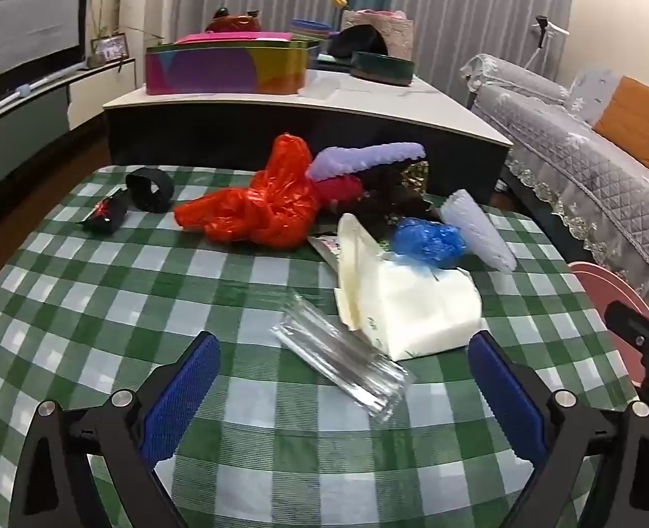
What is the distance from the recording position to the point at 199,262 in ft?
0.856

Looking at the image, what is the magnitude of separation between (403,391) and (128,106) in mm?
459

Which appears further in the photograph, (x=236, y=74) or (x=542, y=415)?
(x=236, y=74)

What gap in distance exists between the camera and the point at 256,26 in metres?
0.414

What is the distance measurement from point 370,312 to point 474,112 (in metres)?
1.667

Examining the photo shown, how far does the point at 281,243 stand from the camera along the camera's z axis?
10.77 inches

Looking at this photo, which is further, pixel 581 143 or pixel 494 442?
pixel 581 143

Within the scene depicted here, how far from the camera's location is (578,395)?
0.179 meters

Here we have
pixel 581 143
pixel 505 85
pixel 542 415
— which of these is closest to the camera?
pixel 542 415

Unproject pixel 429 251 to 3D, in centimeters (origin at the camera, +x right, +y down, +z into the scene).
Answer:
(7.9, -0.9, 22.7)

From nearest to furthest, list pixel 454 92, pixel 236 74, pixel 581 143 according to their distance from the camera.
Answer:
pixel 236 74 → pixel 581 143 → pixel 454 92

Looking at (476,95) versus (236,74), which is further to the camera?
(476,95)

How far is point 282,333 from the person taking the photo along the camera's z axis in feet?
0.709

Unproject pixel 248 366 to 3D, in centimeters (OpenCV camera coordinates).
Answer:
(-5.1, 6.8, 19.5)

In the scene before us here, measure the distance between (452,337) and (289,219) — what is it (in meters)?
0.164

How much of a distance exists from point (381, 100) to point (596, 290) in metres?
0.484

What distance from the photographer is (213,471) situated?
5.46 inches

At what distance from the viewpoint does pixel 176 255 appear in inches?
10.34

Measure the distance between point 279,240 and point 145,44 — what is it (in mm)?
1877

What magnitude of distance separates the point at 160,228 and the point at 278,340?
181 mm

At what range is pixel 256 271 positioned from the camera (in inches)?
10.25

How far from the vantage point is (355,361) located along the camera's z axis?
0.204m

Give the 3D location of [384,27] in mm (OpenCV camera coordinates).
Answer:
(157, -651, 664)
